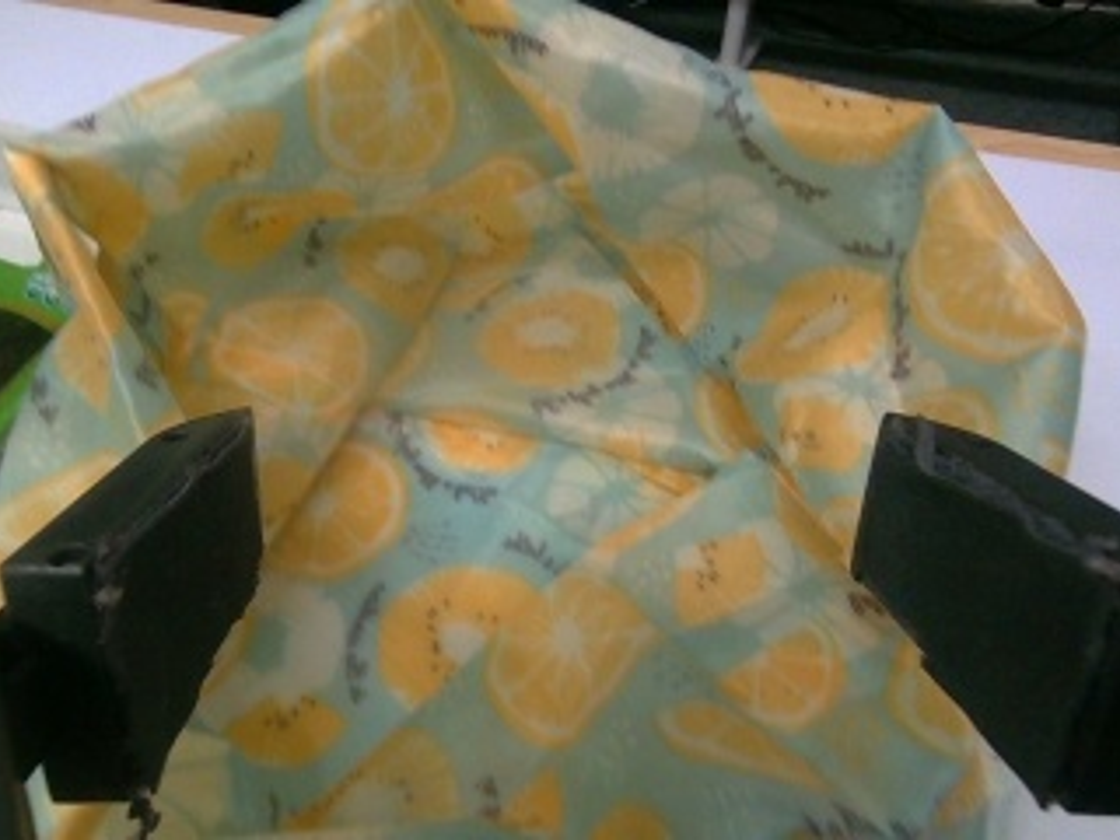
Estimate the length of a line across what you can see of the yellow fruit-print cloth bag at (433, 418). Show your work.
Physical size: about 22.7 cm
Endpoints: (24, 415), (1070, 423)
Size in the image = sqrt((1070 - 24)^2 + (423 - 415)^2) = 1046 px
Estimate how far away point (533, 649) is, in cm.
18.8
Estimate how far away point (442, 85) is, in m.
0.202
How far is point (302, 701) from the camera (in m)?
0.199
